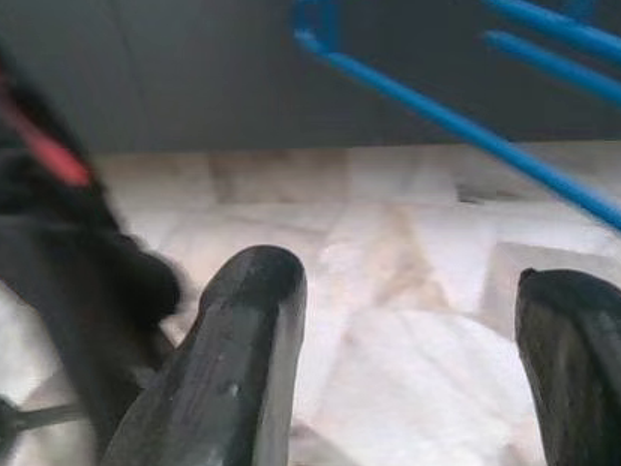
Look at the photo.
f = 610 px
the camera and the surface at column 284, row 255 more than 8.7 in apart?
Nope
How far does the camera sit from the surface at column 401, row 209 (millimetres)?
About 1243 mm from the camera.
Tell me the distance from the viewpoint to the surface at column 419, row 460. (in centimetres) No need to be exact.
Its depth is about 86 cm.
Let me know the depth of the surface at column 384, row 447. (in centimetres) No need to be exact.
88 cm or so.
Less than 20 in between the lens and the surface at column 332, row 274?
Nope
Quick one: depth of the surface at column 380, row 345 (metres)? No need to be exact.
The depth is 1.01 m.
